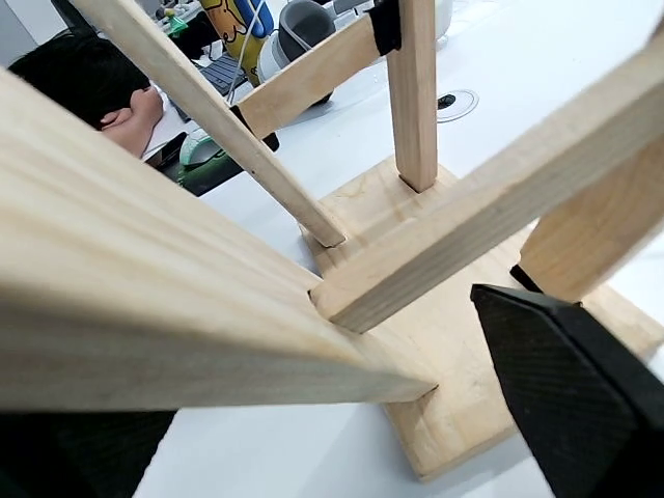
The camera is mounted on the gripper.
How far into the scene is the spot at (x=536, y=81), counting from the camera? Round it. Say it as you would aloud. twenty-nine centimetres
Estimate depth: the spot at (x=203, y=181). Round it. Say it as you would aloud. forty-three centimetres
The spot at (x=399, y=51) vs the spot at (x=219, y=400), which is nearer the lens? the spot at (x=219, y=400)
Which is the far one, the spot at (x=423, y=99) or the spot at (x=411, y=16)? the spot at (x=423, y=99)
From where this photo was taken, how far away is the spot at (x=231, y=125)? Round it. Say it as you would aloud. sixteen centimetres
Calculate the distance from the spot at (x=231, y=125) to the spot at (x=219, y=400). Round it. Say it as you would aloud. fourteen centimetres
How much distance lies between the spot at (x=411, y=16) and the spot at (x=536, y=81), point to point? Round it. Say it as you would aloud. nineteen centimetres
